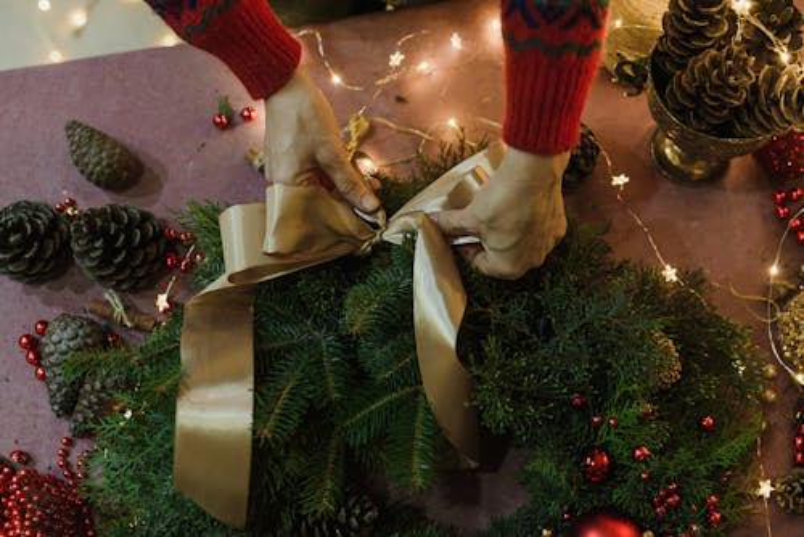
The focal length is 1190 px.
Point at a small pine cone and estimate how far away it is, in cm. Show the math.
Position in the image: (60, 351)
Edge pixels: (55, 414), (76, 315)
Size in pixels = sqrt((76 - 55)**2 + (414 - 315)**2) = 101 px
Physical size ~ 8.7 cm
Depth = focal length * physical size / size in pixels = 1190 * 8.7 / 101 = 102.5 cm
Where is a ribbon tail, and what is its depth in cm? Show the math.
Position in the image: (443, 338)
Edge pixels: (423, 216), (471, 460)
Size in pixels = sqrt((471 - 423)**2 + (460 - 216)**2) = 249 px
Physical size ~ 18.4 cm
Depth = focal length * physical size / size in pixels = 1190 * 18.4 / 249 = 87.9 cm
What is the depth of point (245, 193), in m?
1.096
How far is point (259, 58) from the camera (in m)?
0.877
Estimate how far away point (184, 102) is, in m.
1.125
